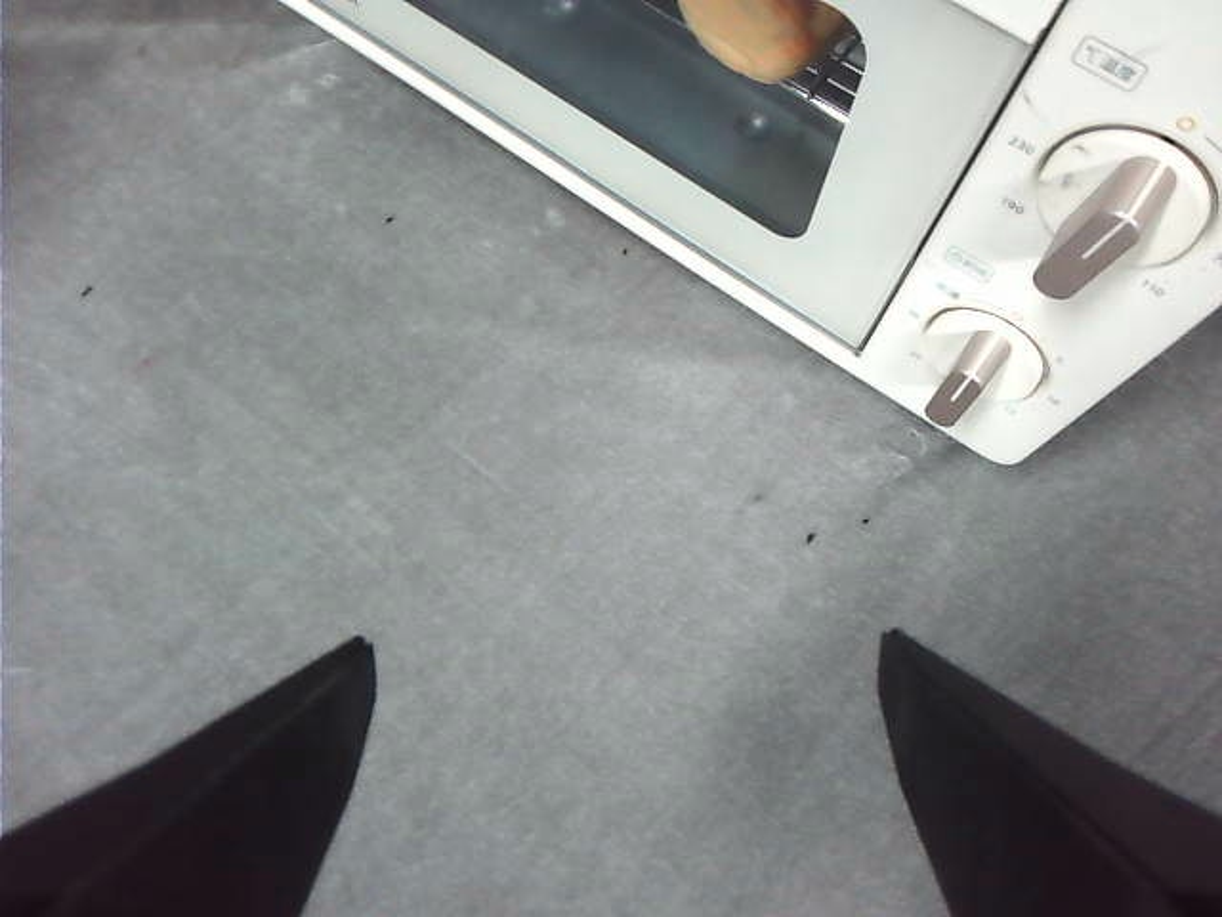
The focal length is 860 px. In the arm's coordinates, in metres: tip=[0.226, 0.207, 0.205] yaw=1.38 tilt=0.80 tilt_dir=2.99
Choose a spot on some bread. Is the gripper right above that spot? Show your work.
Bread: at (760, 31)
Where the gripper would land: (643, 771)
Offset right in the picture ≈ 0.036 m
Offset up in the picture ≈ 0.194 m
Picture right, in the arm's axes = (cos(yaw), sin(yaw)) = (cos(1.38), sin(1.38)) = (0.190, 0.982)
Picture up, in the arm's axes = (-sin(yaw), cos(yaw)) = (-0.982, 0.190)
Move = offset right · picture right + offset up · picture up = 0.036 · (0.190, 0.982) + 0.194 · (-0.982, 0.190) = (-0.184, 0.072) m
New position = tip + move = (0.226, 0.207) + (-0.184, 0.072) = (0.042, 0.279) m
Length of the move = √((-0.184)² + 0.072²) = 0.198 m
Lined up (within 0.02 m)? 0.198 ≥ 0.02, so no
